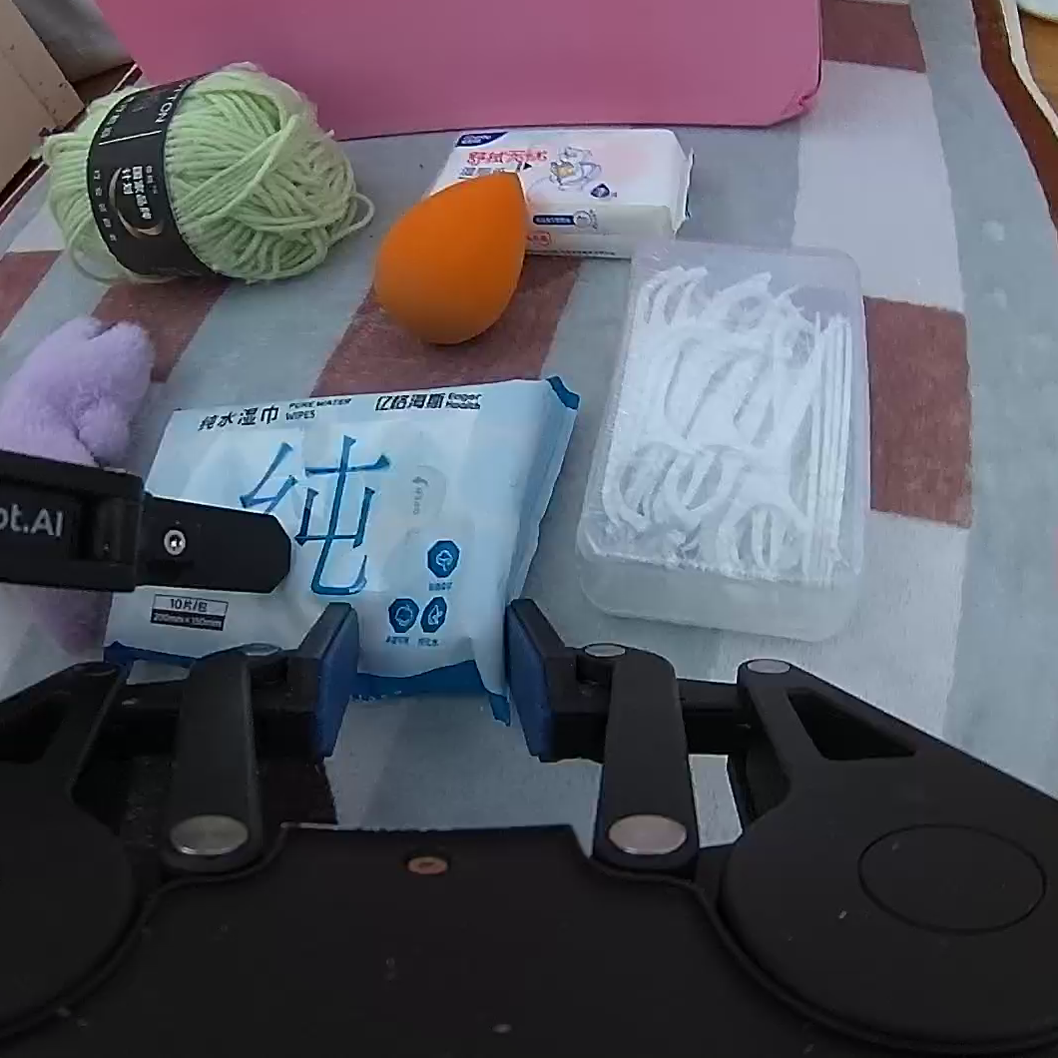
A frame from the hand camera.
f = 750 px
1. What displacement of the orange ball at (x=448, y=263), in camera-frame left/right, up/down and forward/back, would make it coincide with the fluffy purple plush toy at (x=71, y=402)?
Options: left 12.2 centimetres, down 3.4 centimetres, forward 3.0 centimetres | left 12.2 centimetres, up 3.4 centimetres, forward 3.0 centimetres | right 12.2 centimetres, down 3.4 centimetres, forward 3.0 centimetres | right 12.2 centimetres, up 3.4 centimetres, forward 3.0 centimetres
left 12.2 centimetres, down 3.4 centimetres, forward 3.0 centimetres
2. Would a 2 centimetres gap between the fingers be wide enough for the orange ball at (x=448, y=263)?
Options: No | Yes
No
